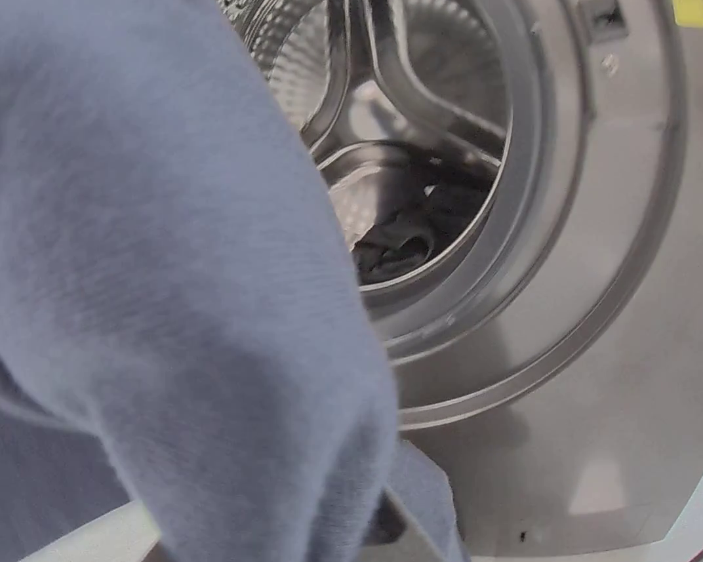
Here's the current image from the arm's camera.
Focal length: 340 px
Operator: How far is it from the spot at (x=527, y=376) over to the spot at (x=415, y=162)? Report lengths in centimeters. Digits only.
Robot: 32.4
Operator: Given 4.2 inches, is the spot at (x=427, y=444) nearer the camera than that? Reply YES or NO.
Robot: NO
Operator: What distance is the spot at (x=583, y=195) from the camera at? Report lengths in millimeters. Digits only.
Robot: 156
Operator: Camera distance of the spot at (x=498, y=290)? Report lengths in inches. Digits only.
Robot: 7.5
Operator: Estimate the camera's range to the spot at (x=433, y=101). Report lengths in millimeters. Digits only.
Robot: 397
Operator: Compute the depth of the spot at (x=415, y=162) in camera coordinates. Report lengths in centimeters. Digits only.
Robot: 44.5
